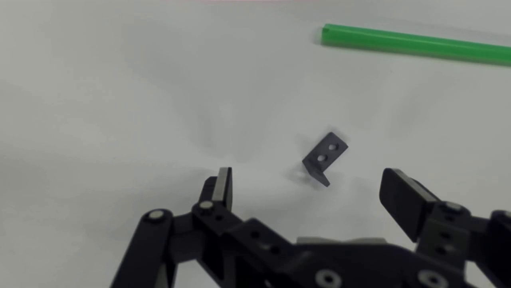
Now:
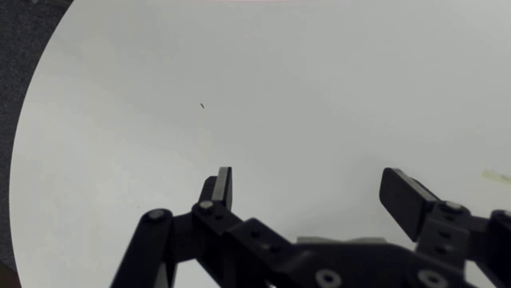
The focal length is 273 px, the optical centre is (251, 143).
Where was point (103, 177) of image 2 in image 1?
out of view
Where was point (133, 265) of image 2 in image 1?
on the gripper
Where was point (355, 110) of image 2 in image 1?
hidden
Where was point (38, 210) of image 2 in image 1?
out of view
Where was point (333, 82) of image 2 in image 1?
hidden
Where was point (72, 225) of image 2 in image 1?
out of view
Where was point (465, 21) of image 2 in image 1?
[470, 137]
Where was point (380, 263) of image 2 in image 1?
on the gripper
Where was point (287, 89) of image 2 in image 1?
hidden
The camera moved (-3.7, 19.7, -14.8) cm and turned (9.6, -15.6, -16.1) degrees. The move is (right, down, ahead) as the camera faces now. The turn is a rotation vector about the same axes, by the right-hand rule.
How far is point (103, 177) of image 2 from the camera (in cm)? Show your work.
In image 1: out of view, so can't triangulate
Depth ≈ 42.3 cm
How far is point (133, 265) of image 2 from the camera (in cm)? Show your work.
In image 1: it moves with the camera, so can't triangulate
Depth ≈ 8.1 cm
